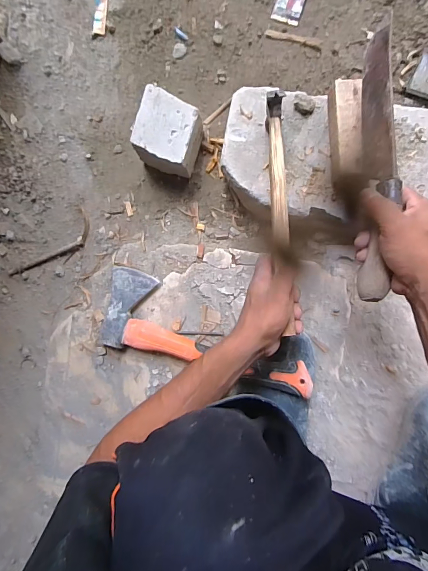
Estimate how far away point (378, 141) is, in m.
0.429
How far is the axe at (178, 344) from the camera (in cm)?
59.3
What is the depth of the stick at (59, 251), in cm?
71.1
